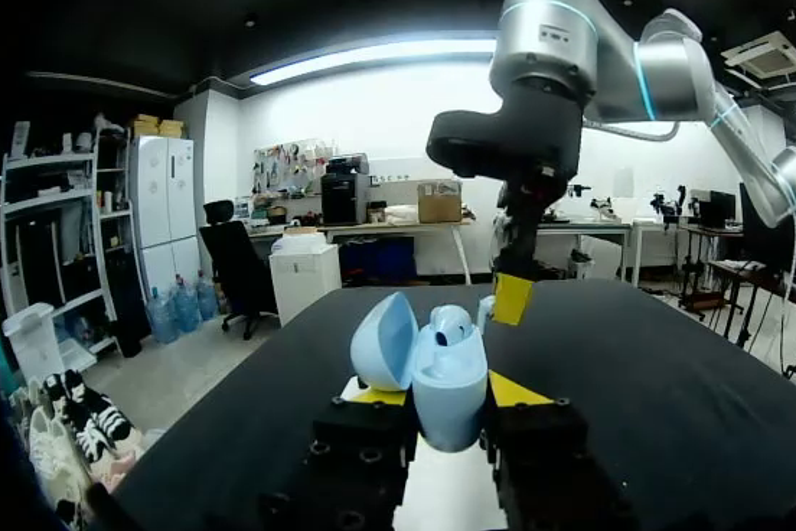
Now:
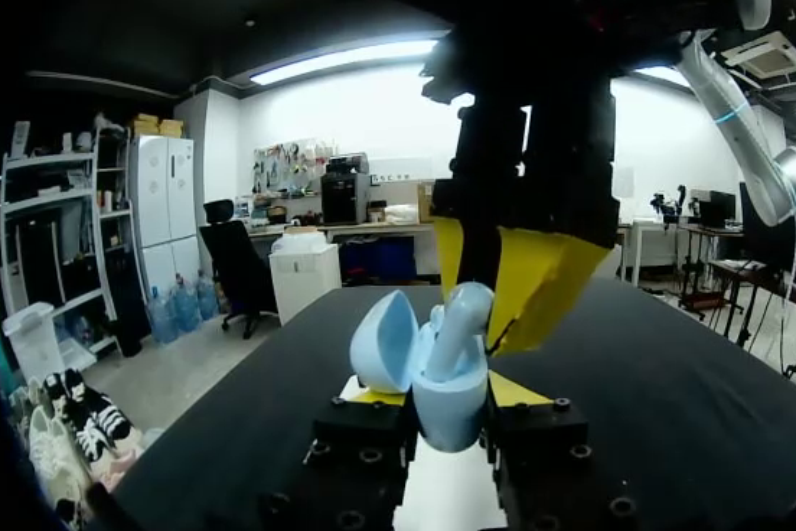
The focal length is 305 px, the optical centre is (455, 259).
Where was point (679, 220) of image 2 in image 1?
[679, 220]
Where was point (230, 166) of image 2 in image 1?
[230, 167]
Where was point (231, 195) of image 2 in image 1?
[231, 196]
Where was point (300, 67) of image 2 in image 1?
[301, 67]
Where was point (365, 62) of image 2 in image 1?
[366, 63]
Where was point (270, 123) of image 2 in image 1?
[270, 123]
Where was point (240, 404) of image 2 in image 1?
[240, 405]
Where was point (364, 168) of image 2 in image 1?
[364, 168]
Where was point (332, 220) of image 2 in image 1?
[332, 220]
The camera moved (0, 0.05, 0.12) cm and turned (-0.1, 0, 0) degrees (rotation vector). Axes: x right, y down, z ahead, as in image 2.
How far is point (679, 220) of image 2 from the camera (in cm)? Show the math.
In image 1: (679, 220)
Lens distortion: too large to triangulate
Depth by eye ≈ 243.5 cm
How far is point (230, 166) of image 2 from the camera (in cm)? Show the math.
In image 1: (230, 167)
Lens distortion: too large to triangulate
Depth by eye ≈ 284.3 cm
